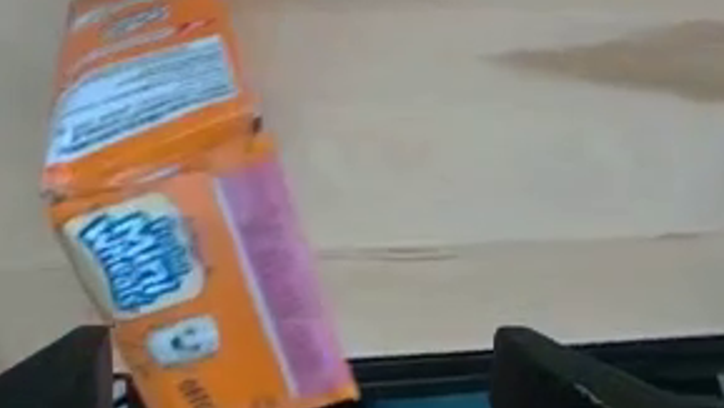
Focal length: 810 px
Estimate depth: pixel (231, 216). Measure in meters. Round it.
0.14 m
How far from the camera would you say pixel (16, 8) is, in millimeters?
235 mm
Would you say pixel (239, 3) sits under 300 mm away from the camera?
yep
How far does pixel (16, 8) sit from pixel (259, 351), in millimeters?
145 mm
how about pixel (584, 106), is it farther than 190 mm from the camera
yep
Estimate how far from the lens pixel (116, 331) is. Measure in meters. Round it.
0.15 m
